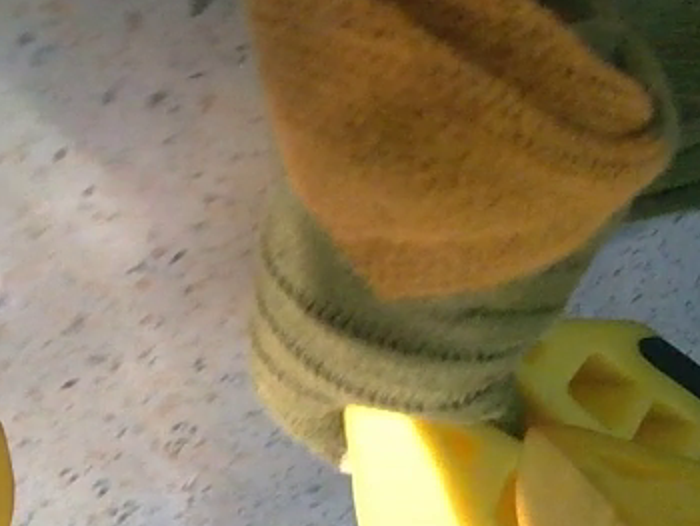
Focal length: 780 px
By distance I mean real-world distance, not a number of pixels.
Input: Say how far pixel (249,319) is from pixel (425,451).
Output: Approx. 1.8 in
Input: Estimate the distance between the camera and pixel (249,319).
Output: Approx. 6.0 in
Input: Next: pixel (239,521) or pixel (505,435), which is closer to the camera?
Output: Pixel (505,435)
